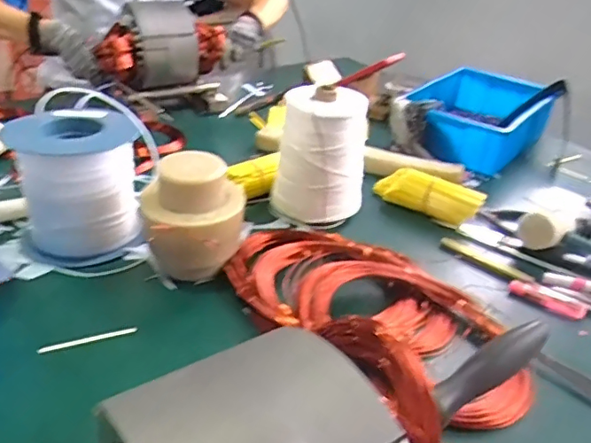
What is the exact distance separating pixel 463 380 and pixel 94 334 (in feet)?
1.166

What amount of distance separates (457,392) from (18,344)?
394 millimetres

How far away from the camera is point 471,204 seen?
28.23 inches

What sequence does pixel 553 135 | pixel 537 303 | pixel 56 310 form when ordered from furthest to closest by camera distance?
pixel 553 135 > pixel 537 303 > pixel 56 310

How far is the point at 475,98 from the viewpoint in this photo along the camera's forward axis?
113.4 centimetres

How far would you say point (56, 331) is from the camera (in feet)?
1.689

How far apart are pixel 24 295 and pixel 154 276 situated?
0.441 ft

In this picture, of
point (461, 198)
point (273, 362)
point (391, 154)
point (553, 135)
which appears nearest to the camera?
point (273, 362)

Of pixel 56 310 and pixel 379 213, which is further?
pixel 379 213

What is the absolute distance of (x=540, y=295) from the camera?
2.067 feet

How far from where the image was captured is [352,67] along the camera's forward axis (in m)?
1.508

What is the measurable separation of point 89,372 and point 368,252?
0.334 m

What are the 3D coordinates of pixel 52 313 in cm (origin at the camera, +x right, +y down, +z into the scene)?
(-24.5, 9.2, 53.7)

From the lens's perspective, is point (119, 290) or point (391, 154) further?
point (391, 154)

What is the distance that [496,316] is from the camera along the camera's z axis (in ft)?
1.882

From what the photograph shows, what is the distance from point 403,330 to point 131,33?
2.390 feet

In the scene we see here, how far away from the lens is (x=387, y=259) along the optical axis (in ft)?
2.122

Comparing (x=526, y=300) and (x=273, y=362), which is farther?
(x=526, y=300)

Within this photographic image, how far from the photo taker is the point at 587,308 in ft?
2.009

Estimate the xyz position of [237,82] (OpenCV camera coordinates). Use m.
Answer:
(-0.127, -0.301, 1.170)

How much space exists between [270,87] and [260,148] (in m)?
0.328

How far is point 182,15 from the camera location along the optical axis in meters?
0.987

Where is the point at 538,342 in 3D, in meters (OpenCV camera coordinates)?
(0.149, 0.074, 0.339)
